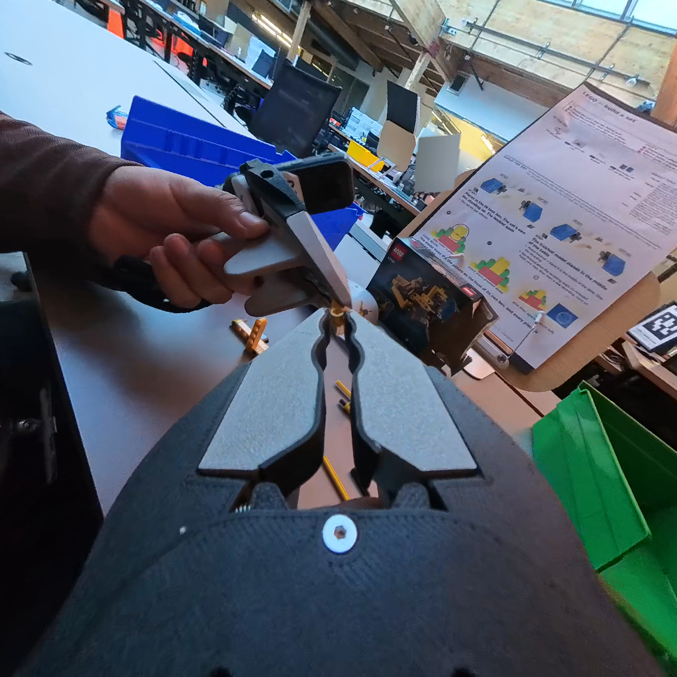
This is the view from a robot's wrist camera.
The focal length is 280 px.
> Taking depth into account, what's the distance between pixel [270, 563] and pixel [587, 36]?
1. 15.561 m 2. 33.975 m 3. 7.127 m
3
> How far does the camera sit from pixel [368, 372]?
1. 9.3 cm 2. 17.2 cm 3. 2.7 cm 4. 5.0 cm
1
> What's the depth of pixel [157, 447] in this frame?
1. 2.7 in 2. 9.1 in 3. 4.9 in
1
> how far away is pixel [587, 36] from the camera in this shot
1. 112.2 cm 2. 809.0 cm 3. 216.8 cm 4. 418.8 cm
4
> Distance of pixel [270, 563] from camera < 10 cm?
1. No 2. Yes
2
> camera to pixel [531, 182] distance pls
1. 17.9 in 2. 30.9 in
1
